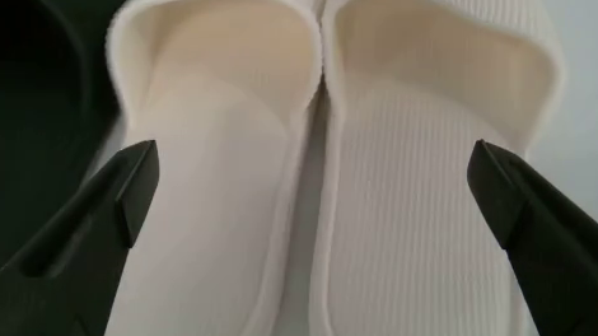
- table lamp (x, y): not in view
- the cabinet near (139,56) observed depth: can't see any cabinet
- d(pixel (290,209), pixel (124,115)): 11.9 centimeters
